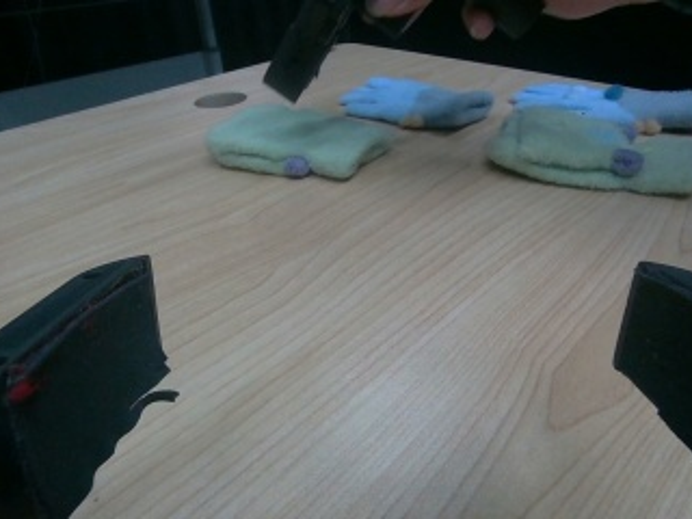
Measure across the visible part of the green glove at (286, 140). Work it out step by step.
Real size: about 11.5 cm
Edge pixels: (211, 130), (382, 154)
Size in the image = sqrt((382 - 211)^2 + (154 - 130)^2) = 173 px
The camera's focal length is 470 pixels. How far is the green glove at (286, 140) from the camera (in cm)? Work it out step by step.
Depth = focal length * real size / size in the image = 470 * 11.5 / 173 = 31.2 cm
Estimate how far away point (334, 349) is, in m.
0.177
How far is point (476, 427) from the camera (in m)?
0.148
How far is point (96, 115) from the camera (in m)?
0.432
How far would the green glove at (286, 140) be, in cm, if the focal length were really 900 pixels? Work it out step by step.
Depth = focal length * real size / size in the image = 900 * 11.5 / 173 = 59.8 cm
